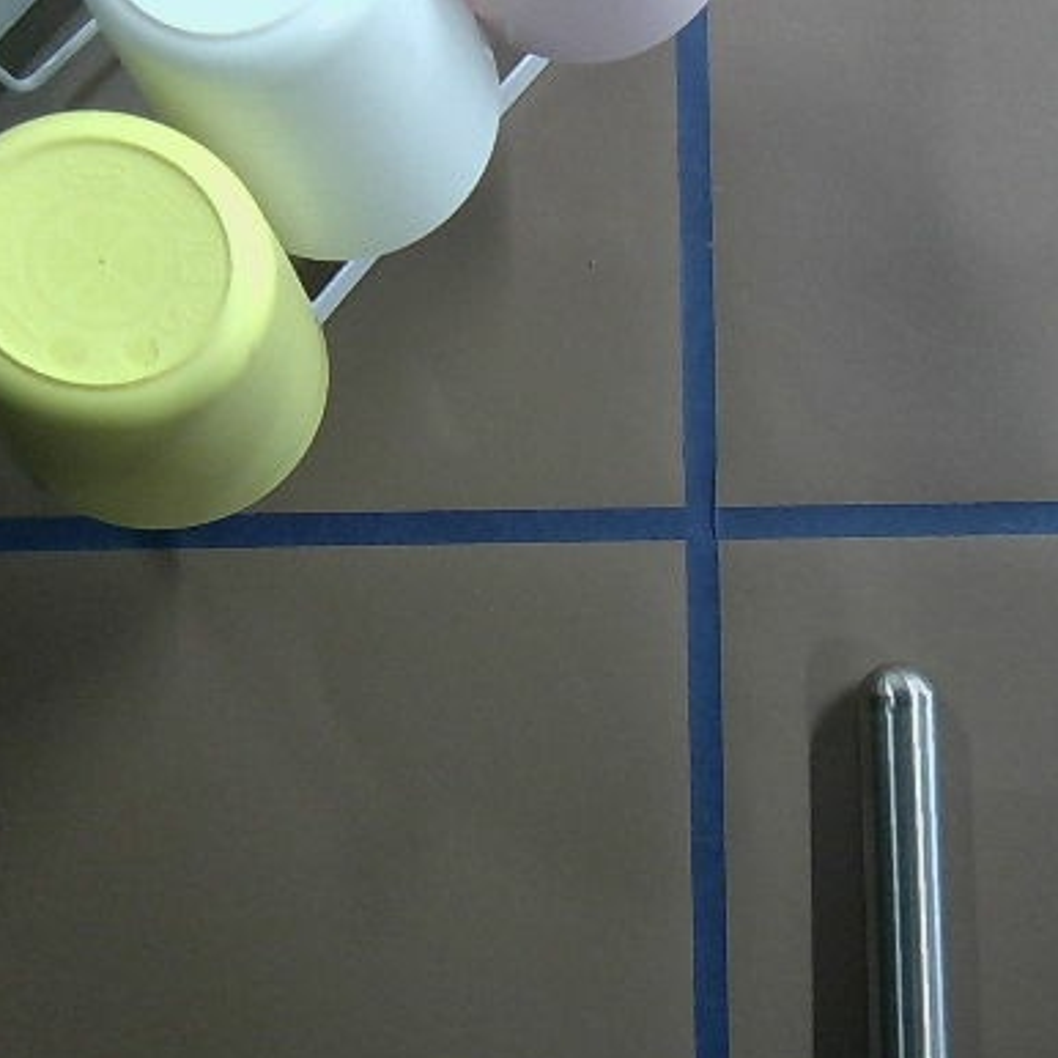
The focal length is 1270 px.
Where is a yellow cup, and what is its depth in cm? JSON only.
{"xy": [121, 305], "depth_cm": 22.0}
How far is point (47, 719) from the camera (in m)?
0.365
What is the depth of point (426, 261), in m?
0.378
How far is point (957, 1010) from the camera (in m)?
0.375
